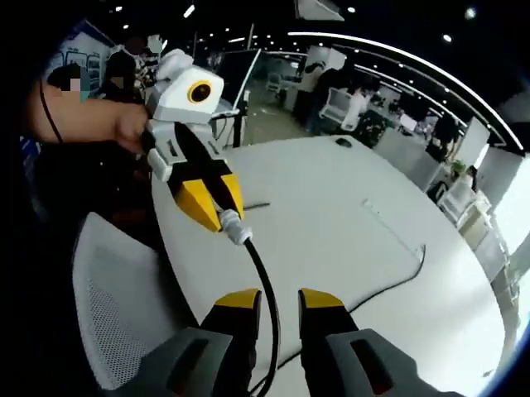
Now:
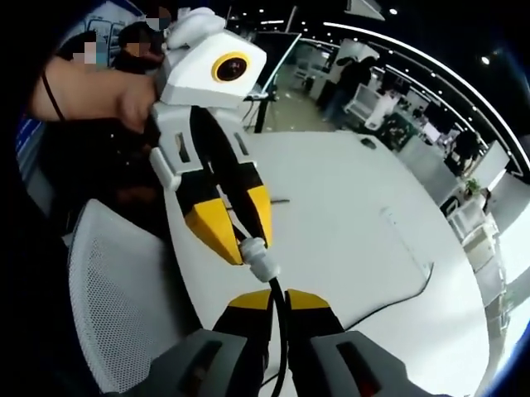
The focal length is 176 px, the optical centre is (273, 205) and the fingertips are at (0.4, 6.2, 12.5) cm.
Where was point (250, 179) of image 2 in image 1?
[222, 171]
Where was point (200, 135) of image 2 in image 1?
[183, 141]
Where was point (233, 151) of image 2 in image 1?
[208, 151]
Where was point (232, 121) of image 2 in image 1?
[205, 133]
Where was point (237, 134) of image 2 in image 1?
[209, 142]
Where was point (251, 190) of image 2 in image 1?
[223, 176]
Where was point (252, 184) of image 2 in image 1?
[224, 173]
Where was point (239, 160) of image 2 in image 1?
[213, 157]
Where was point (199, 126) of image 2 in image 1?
[181, 135]
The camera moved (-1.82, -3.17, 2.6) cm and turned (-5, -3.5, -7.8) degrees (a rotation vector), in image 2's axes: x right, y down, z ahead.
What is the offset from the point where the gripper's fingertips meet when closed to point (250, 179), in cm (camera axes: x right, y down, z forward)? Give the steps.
Same point in image 1: (222, 171)
Lens distortion: too large to triangulate
Depth by eye: about 13.5 cm
Right of the camera = (x - centre x) * depth / focal length = (250 - 273) * 13.5 / 176 = -1.8 cm
Down from the camera = (y - centre y) * depth / focal length = (179 - 205) * 13.5 / 176 = -2.0 cm
From the fingertips = (right, down, depth) - fingertips = (-1.8, -2.0, 13.5) - (0.4, 6.2, 12.5) = (-2.2, -8.2, 1.0) cm
Is that point where the fingertips would close? no
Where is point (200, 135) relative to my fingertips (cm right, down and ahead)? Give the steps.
Same point in image 1: (183, 141)
Lens distortion: too large to triangulate
Depth by eye: about 14.3 cm
Right of the camera: about -6.7 cm
Down from the camera: about -6.5 cm
From the fingertips = (right, down, depth) - fingertips = (-6.7, -6.5, 14.3) - (0.4, 6.2, 12.5) = (-7.1, -12.7, 1.8) cm
Is that point where the fingertips would close? no
